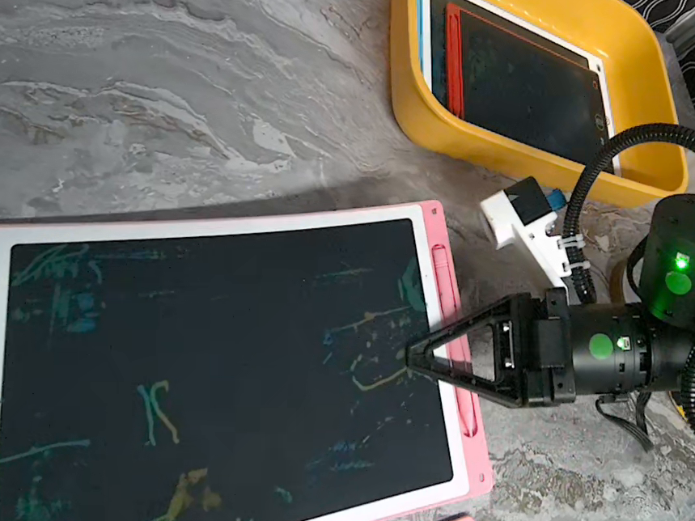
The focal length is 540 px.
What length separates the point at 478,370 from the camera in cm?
40.1

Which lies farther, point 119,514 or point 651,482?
point 651,482

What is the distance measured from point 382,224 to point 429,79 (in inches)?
6.43

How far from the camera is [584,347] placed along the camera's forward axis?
11.96 inches

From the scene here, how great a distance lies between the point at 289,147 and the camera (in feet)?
1.329

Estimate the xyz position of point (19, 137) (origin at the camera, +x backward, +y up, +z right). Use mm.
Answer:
(-354, 67, -176)

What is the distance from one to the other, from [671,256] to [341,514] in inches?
9.89

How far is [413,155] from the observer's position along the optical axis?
441mm

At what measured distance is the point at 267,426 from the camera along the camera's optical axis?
36.0 cm

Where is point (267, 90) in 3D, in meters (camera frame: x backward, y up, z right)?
(-0.407, 0.115, -0.053)

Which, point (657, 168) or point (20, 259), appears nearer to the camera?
point (20, 259)

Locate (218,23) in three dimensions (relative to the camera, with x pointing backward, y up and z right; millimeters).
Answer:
(-403, 156, -85)

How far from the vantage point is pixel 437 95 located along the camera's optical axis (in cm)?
48.4

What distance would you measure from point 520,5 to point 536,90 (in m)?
0.094

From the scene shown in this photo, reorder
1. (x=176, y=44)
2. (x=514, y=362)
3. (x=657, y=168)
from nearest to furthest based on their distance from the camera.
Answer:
1. (x=514, y=362)
2. (x=176, y=44)
3. (x=657, y=168)

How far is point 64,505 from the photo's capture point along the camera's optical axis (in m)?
0.333

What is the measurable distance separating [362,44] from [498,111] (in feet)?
0.496

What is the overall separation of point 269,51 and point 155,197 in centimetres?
12.8

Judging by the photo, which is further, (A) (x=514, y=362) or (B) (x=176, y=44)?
(B) (x=176, y=44)

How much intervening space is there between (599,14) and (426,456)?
486mm

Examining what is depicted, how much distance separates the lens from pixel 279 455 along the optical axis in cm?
35.9

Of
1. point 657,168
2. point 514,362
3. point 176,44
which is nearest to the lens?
point 514,362

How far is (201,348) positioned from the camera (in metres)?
0.360
